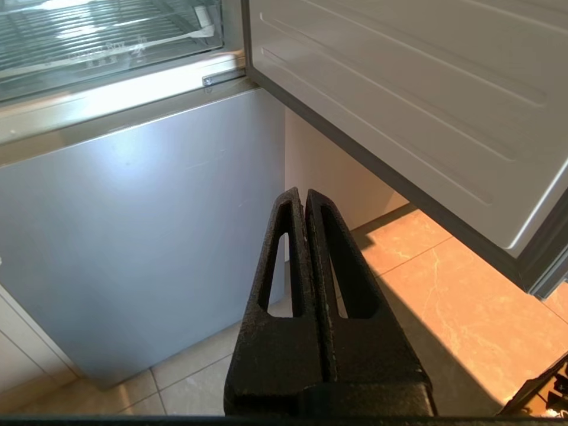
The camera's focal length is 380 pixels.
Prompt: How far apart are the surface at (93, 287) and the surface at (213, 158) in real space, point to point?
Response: 38.2 cm

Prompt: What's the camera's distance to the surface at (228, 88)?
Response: 71.9 cm

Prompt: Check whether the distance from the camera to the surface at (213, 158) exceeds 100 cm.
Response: No

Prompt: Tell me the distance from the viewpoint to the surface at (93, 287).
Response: 80.4 cm

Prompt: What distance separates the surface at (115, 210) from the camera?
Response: 71.2 cm

